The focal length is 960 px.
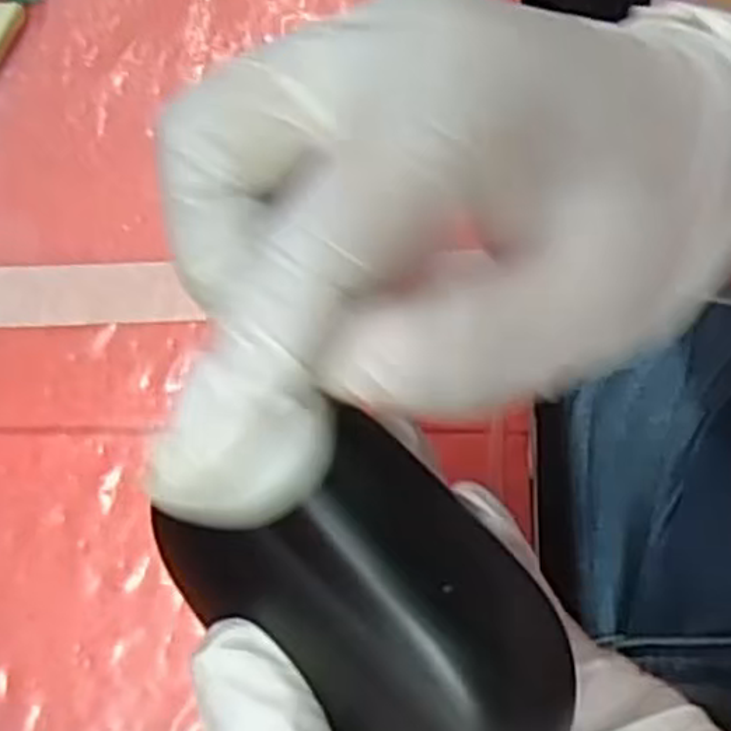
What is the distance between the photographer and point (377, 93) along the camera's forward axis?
15.3 centimetres

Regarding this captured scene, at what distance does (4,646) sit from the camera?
0.263 m

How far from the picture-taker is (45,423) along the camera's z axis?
0.279 m

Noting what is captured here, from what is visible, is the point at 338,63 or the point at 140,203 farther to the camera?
the point at 140,203

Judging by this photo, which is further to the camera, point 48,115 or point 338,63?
point 48,115

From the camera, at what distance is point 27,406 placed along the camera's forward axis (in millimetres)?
280

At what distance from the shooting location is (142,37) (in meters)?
0.311

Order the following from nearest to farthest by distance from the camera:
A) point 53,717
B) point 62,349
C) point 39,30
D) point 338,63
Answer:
point 338,63
point 53,717
point 62,349
point 39,30

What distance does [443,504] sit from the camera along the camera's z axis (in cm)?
16.7

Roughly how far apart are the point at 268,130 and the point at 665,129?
0.216 ft

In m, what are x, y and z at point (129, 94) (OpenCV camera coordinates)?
(-0.076, -0.088, 0.308)

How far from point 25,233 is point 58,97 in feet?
0.156

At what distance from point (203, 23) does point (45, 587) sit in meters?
0.182

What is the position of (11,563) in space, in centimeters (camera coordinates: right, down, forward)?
(-9.7, 5.4, 26.8)

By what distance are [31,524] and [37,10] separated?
168mm

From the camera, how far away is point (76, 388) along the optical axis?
0.921 ft

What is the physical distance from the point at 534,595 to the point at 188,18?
23.0 cm

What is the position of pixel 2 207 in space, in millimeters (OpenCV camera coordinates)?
(-113, -49, 297)

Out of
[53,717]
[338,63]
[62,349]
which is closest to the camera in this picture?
[338,63]

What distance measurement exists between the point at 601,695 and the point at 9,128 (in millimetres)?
241

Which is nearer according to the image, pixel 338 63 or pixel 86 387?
pixel 338 63

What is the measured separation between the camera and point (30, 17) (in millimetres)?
312

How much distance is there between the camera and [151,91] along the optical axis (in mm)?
307
